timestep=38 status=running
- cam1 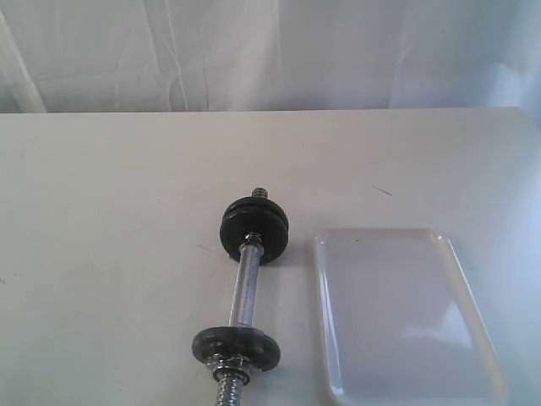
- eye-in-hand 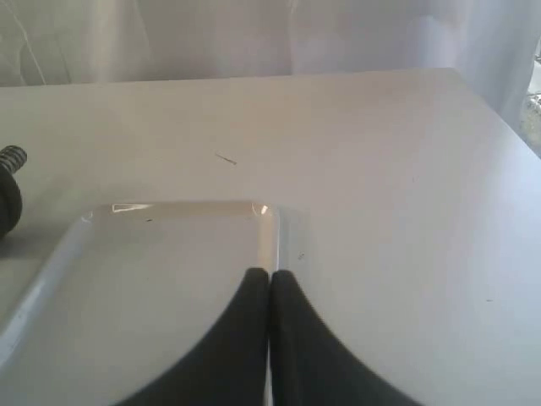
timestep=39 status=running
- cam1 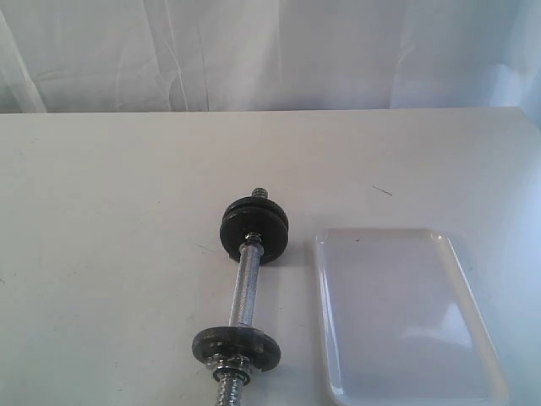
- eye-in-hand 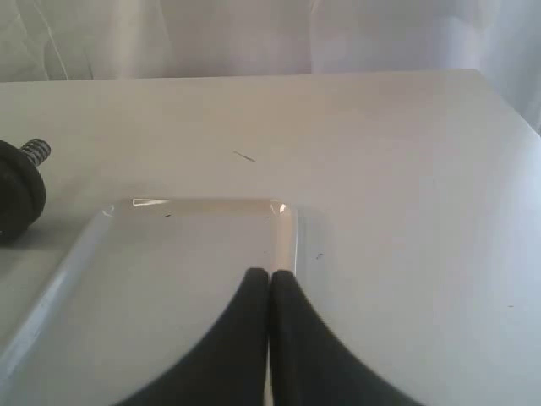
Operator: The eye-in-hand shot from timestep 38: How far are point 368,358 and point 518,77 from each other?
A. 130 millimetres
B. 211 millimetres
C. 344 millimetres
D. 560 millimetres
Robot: D
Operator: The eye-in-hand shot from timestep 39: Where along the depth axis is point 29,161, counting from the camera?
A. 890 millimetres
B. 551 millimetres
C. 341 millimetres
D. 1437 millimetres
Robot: C
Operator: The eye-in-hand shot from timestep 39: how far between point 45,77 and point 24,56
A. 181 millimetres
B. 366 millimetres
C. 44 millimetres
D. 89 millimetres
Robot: C
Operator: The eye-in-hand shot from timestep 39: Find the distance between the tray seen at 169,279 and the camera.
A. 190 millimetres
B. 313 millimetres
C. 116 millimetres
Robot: B
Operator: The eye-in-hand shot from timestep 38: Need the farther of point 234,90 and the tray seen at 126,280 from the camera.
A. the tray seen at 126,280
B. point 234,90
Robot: B
